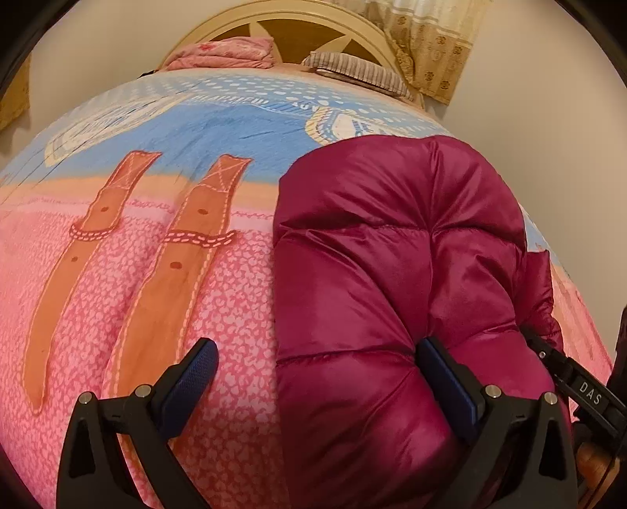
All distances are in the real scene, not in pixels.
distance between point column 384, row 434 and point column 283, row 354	2.2 in
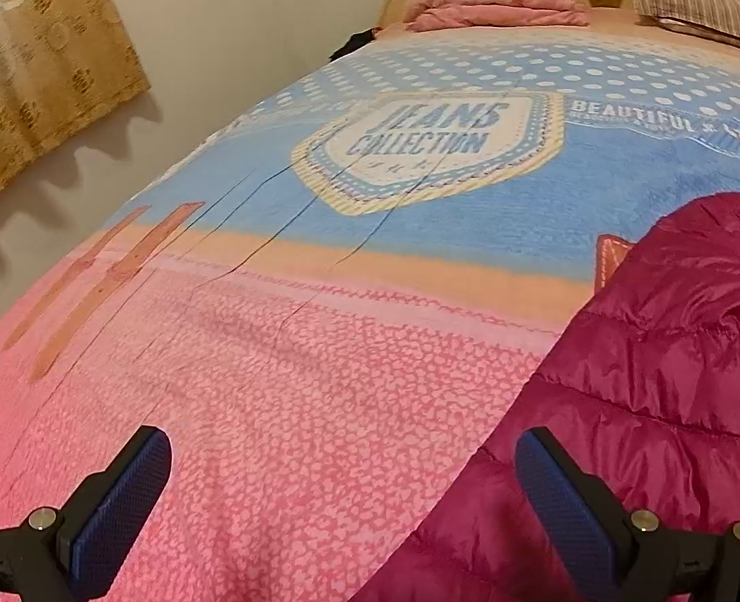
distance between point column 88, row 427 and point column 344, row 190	11.4 in
